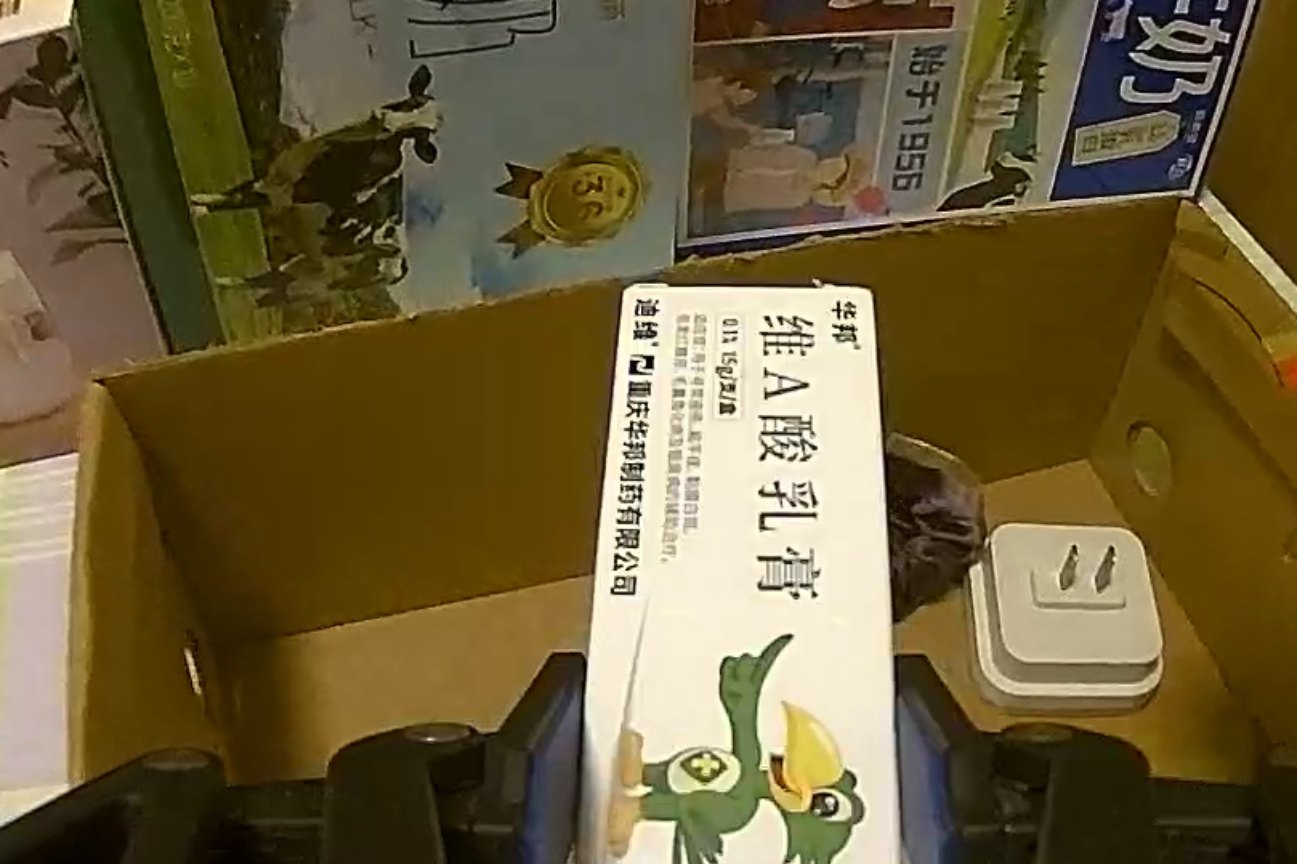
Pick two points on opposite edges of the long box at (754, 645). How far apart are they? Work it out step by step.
True size ≈ 3.8 cm
Edges: (589, 647), (894, 644)
Size in the image = √((894 - 589)² + (647 - 644)²) = 305 px
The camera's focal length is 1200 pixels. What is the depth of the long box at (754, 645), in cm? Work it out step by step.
Distance from the camera = focal length × true size / size in the image = 1200 × 3.8 / 305 = 15.0 cm
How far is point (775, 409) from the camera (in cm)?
16.7
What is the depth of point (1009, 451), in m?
0.435
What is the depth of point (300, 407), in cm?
30.8
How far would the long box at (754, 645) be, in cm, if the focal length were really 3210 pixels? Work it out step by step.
Distance from the camera = focal length × true size / size in the image = 3210 × 3.8 / 305 = 40.0 cm
